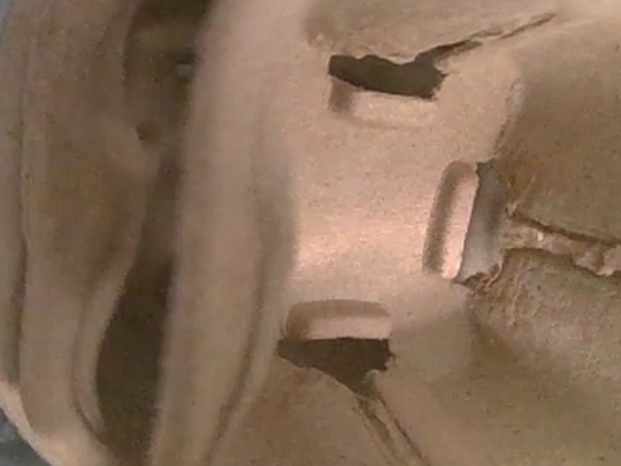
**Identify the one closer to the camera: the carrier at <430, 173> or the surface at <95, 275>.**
The surface at <95, 275>.

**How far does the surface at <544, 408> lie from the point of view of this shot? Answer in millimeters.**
About 133 mm.

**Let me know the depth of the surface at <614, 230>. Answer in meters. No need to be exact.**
About 0.13 m.

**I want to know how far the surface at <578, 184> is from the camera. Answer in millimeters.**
About 134 mm.

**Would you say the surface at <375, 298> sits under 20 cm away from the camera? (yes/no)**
Yes.

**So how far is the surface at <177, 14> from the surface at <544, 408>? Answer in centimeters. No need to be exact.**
About 9 cm.

